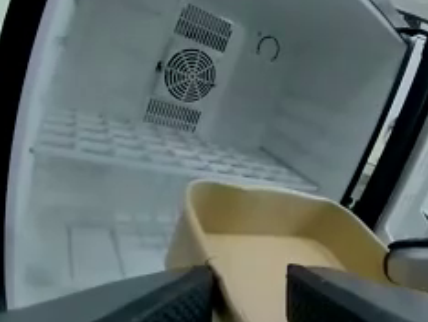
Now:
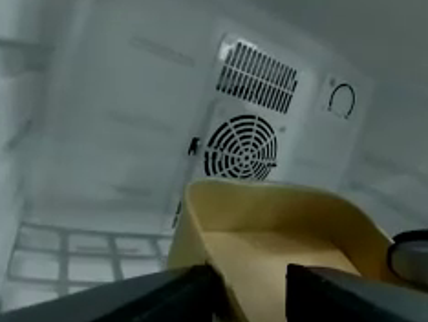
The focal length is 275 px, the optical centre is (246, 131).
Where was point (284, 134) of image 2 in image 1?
[220, 65]
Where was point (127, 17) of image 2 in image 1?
out of view
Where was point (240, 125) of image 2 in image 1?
[188, 54]
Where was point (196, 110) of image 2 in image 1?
[160, 44]
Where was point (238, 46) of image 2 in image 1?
[189, 6]
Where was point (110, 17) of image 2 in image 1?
out of view
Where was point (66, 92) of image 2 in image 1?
[85, 27]
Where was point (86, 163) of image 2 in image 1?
[93, 70]
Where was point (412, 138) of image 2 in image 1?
[316, 74]
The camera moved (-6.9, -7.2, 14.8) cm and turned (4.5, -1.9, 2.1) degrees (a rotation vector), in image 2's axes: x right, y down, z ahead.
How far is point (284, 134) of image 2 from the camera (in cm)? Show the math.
Match in image 1: (220, 65)
Lens distortion: small
With the camera's turn undone = (220, 65) rotated by (-4.5, 1.9, -2.1) degrees = (228, 88)
Disparity in x = 228 - 284 = -56 px
Pixels from centre = 228 - 246 = -18 px
Depth = (focal length * move right - pixels from centre * move ahead) / disparity = (275 * (-6.9) - (-18) * 14.8) / (-56) = (-1897.5 - (-266.4)) / (-56) = -1631.1 / (-56) = 29.1 cm
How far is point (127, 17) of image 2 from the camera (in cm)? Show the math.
Match in image 1: out of view, so can't triangulate
Depth: about 18.7 cm
